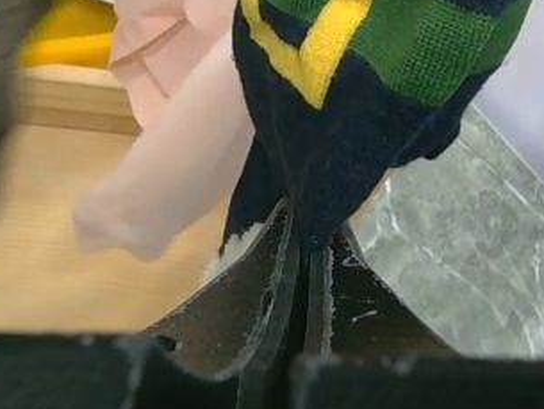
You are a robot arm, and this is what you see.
How much distance separates the camera from pixel 521,181? Roughly is fine. Write numbers in words.
Answer:
sixty-three centimetres
Quick one: depth of pixel 475,200? Roughly is fine. Write numbers in words.
Answer:
sixty centimetres
Between pixel 118,279 and pixel 250,252, which is at greater depth?
Answer:
pixel 118,279
camera to pixel 32,225 distance pls
Roughly is fine. Write numbers in words.
Answer:
forty-five centimetres
How far back from the lens is pixel 348,329? Roughly is fine. Write numbers in words.
Answer:
eight centimetres
